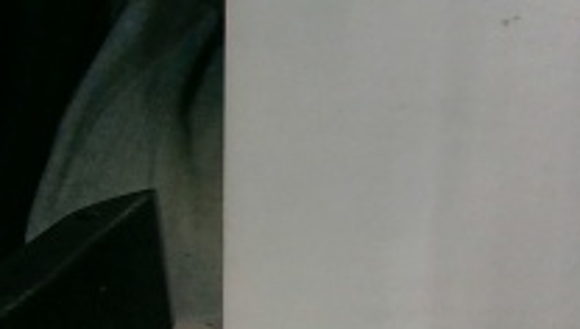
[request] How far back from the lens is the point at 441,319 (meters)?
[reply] 0.245 m
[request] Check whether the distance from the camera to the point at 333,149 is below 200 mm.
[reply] No
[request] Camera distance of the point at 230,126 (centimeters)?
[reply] 26.8 cm
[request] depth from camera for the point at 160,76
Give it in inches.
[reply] 15.6 in
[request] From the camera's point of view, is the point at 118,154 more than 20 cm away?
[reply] Yes
